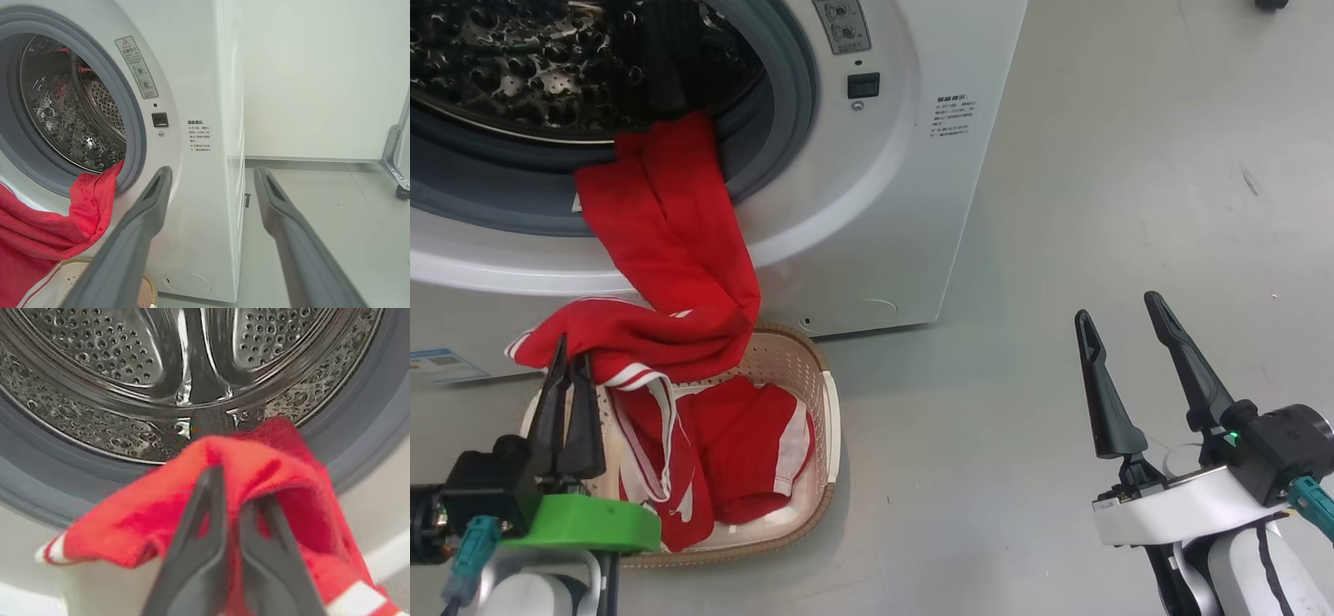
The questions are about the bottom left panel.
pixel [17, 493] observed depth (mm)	269
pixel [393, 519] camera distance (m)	0.293
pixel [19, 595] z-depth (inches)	11.9
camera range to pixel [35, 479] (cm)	27.1
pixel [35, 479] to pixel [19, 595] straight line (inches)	3.3
